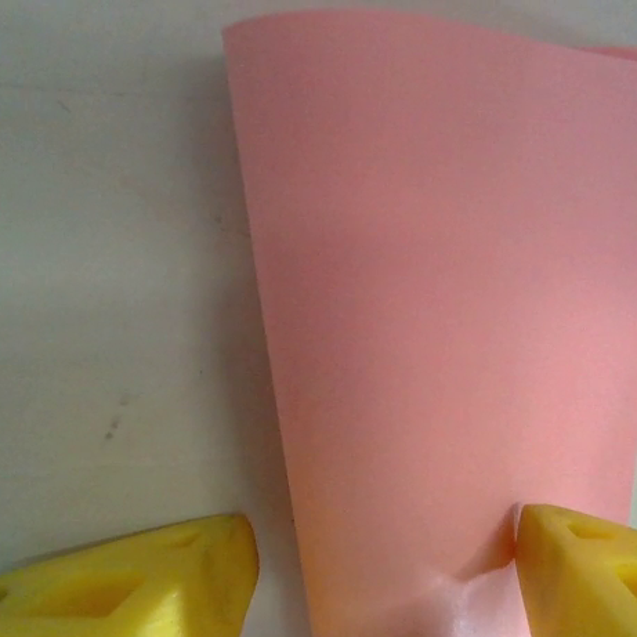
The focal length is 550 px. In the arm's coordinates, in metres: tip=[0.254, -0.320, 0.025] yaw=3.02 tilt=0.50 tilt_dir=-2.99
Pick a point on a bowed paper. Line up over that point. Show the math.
Bowed paper: at (464, 277)
Going straight down, the gripper lands at: (376, 532)
Gap right in the image: about 0.015 m
Gap up in the image: about 0.043 m
Image right, in the arm's axes = (cos(yaw), sin(yaw)) = (cos(3.02), sin(3.02)) = (-0.993, 0.121)
Image up, in the arm's axes = (-sin(yaw), cos(yaw)) = (-0.121, -0.993)
Move = gap right * image right + gap up * image up = 0.015 * (-0.993, 0.121) + 0.043 * (-0.121, -0.993) = (-0.020, -0.041) m
New position = tip + move = (0.254, -0.320) + (-0.020, -0.041) = (0.234, -0.361) m
Length of the move = sqrt((-0.020)^2 + (-0.041)^2) = 0.046 m
Already lined up (within 0.02 m)? 0.046 >= 0.02, so no
